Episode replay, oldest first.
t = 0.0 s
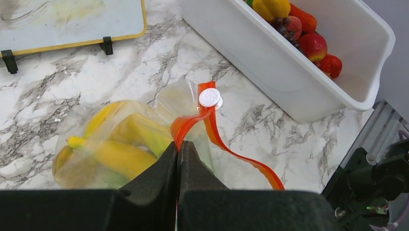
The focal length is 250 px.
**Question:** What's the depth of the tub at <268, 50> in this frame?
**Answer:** It's about 45.0 cm away.

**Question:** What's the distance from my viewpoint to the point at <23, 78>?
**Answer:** Close to 36.9 cm.

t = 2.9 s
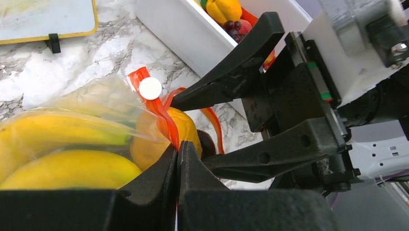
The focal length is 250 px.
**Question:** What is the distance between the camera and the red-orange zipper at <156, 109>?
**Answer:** Roughly 16.8 cm from the viewpoint.

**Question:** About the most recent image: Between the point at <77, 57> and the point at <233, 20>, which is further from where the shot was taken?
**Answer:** The point at <233, 20> is the farther one.

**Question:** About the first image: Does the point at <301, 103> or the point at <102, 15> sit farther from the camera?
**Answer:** The point at <301, 103> sits farther back.

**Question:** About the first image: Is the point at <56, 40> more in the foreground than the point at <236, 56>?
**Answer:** Yep.

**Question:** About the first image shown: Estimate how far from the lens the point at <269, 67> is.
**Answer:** Roughly 47.9 cm from the viewpoint.

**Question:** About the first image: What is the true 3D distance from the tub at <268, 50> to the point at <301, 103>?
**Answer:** approx 13.3 cm

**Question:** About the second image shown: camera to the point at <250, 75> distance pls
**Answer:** Maybe 21.0 cm.

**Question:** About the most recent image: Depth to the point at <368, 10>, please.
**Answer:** About 10.9 cm.

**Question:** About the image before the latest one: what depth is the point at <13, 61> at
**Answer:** That's 34.6 cm.

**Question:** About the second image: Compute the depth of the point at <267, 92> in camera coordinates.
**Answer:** Estimated at 20.5 cm.

